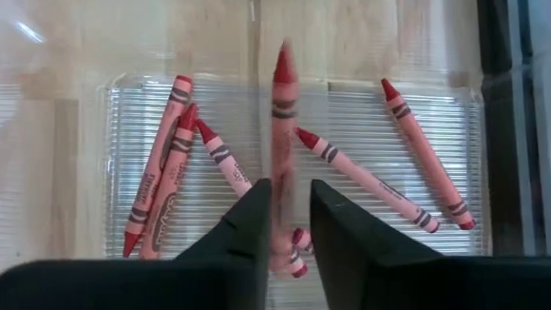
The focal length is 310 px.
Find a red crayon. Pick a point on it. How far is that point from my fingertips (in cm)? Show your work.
Where the fingertips would meet: pixel (295, 196), depth ≈ 10.9 cm
Red crayon: pixel (396, 103), depth ≈ 16.8 cm
Ahead = object depth - fingertip depth = 16.8 - 10.9 = 5.9 cm
Right of the fingertips ≈ 6.1 cm
Down from the fingertips ≈ -4.1 cm
Total distance = √(ahead² + right² + down²) = √(5.9² + 6.1² + (-4.1)²) = 9.4 cm
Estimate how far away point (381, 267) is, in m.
0.057
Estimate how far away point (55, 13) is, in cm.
15.7
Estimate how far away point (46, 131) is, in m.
0.153
